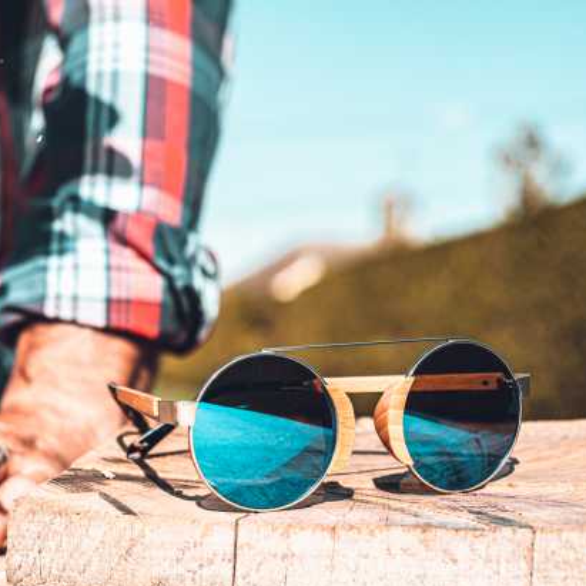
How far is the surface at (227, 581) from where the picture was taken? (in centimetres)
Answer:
47.2 cm
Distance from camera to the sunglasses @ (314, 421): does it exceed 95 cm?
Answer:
no
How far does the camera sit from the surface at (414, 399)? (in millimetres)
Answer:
552 mm
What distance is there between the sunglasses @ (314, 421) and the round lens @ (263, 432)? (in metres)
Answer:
0.018 m
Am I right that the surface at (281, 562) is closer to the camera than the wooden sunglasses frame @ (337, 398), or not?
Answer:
yes
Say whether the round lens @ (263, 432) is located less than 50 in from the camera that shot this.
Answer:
yes
